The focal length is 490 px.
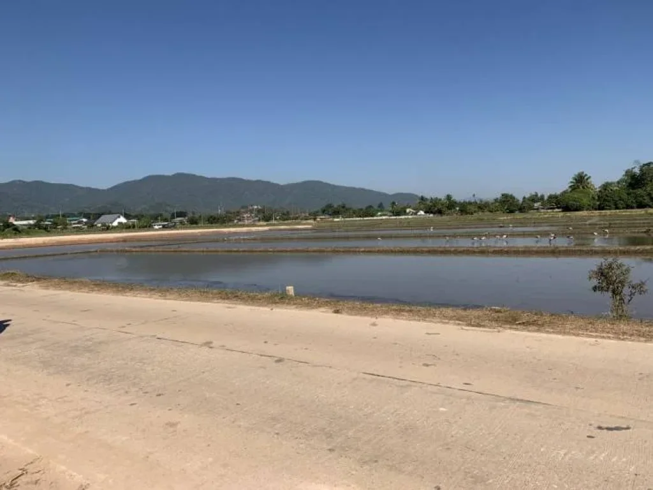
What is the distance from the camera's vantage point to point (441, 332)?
21.5ft

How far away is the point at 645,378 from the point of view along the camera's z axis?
4395mm

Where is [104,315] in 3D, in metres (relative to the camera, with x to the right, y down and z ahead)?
(-4.11, 1.31, 9.14)

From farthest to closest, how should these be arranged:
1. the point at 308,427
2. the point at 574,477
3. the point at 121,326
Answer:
the point at 121,326, the point at 308,427, the point at 574,477

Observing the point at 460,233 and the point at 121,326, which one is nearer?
the point at 121,326

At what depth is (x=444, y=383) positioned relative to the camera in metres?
4.56

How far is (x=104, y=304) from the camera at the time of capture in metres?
10.6

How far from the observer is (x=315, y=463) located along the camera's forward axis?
10.8ft

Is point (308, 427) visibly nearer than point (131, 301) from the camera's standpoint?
Yes

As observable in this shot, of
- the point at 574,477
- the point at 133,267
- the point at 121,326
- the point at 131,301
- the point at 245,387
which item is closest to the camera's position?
the point at 574,477

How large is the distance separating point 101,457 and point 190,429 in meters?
0.65

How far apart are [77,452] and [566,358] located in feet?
15.1

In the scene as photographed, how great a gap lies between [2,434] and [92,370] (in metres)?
1.63

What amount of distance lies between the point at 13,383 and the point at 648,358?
6.66 m

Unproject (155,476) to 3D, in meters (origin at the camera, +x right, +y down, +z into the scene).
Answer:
(-1.12, 1.53, 3.25)

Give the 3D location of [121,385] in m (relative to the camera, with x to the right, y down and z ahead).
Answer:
(-2.10, 1.44, 5.05)

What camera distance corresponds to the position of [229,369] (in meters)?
5.35

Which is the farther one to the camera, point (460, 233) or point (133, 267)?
point (460, 233)

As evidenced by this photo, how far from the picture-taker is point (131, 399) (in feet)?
15.2

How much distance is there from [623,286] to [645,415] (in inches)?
241

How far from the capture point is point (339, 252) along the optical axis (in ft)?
100

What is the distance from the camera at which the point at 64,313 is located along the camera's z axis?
9578 mm

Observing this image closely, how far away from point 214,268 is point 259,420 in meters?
21.2
